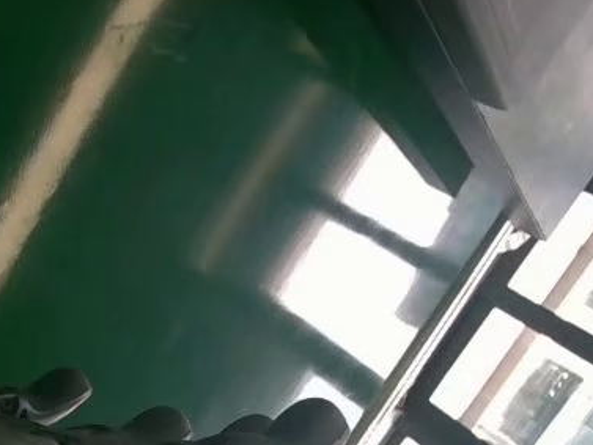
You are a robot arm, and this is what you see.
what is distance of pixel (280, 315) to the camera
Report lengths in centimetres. 43.2 centimetres
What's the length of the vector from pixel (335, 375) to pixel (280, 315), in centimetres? 13.3 centimetres
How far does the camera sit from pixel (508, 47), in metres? 0.332 metres
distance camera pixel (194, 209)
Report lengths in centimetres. 32.0 centimetres
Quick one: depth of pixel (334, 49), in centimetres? 34.7 centimetres
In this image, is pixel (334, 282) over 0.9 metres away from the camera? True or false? false
